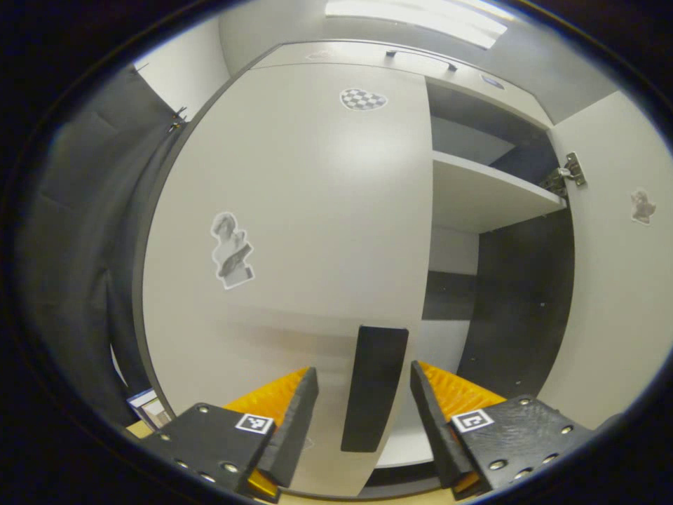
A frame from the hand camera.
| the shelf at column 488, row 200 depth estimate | 28.4 cm |
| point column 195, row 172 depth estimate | 17.7 cm |
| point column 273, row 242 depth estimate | 16.8 cm |
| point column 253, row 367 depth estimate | 15.5 cm |
